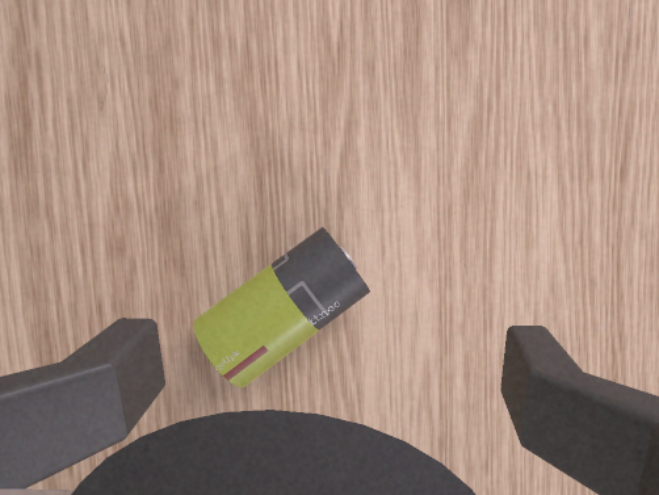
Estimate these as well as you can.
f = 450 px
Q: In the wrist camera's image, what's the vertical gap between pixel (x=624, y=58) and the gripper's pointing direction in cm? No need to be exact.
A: up: 7
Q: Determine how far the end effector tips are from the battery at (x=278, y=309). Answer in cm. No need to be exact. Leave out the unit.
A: 7
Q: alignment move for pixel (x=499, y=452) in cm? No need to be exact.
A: right: 7 and down: 12
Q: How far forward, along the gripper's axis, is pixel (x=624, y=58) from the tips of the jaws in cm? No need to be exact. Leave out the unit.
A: 15
